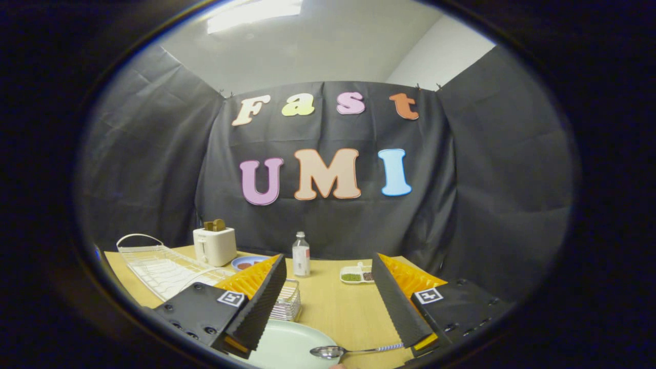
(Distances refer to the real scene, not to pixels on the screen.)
[INFO] point-to-point distance the spot at (473, 200)–the spot at (424, 94): 102.9 centimetres
[INFO] the spot at (431, 230) vs the spot at (424, 94) nearer: the spot at (431, 230)
[INFO] the spot at (233, 98) camera distance: 106.2 centimetres
[INFO] distance camera to the spot at (309, 130): 101.9 centimetres
[INFO] straight-line distance the spot at (442, 242) to the spot at (431, 230): 12.6 centimetres
[INFO] farther target (the spot at (305, 137), the spot at (442, 242)): the spot at (305, 137)
